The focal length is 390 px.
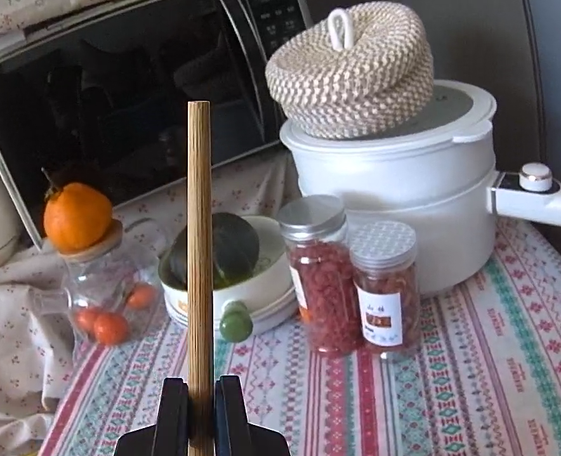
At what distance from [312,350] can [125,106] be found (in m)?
0.377

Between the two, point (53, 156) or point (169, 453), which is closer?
point (169, 453)

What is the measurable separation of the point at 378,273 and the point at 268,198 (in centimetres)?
35.7

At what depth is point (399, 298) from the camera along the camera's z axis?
38.6 centimetres

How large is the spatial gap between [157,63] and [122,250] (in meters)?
0.246

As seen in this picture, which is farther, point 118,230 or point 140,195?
point 140,195

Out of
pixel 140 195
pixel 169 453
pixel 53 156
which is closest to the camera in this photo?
pixel 169 453

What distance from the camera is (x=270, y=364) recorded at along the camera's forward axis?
1.505ft

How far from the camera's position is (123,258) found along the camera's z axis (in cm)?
53.1

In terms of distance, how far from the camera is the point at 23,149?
0.522 m

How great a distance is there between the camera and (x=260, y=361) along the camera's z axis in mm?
466

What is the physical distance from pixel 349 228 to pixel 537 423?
237 mm

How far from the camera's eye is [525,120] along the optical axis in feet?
1.848

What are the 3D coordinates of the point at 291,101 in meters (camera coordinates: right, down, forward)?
(0.012, -0.116, 0.419)

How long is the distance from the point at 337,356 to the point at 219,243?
0.170 m

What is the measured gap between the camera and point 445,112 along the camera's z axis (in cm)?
44.6

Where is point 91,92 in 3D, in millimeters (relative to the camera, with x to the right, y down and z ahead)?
(-231, -175, 541)

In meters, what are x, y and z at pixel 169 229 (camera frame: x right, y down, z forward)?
(-0.155, 0.002, 0.643)

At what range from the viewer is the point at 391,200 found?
1.402 ft

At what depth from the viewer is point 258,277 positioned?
0.464 metres

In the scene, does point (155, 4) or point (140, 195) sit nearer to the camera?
point (155, 4)

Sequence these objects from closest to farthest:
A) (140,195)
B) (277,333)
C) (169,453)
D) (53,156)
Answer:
(169,453) < (277,333) < (53,156) < (140,195)

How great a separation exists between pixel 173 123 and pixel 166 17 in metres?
0.144
